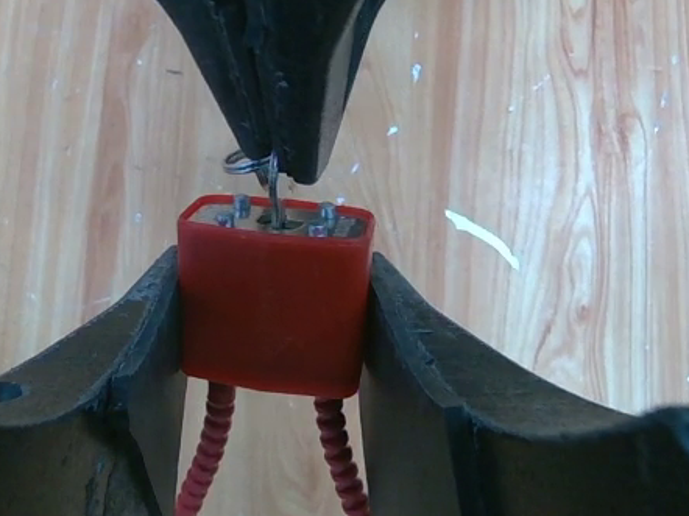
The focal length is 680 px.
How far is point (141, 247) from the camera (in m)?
0.282
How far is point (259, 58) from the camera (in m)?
0.087
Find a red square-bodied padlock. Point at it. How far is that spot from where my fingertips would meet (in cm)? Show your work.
Where the fingertips would meet: pixel (278, 263), depth ≈ 14.9 cm
Red square-bodied padlock: pixel (275, 282), depth ≈ 10.9 cm
Ahead = object depth − fingertip depth = 10.9 − 14.9 = -4.0 cm
Right of the fingertips ≈ 0.0 cm
Down from the fingertips ≈ -0.1 cm
Distance = √(ahead² + right² + down²) = √((-4.0)² + 0.0² + (-0.1)²) = 4.0 cm
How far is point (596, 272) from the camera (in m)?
0.249
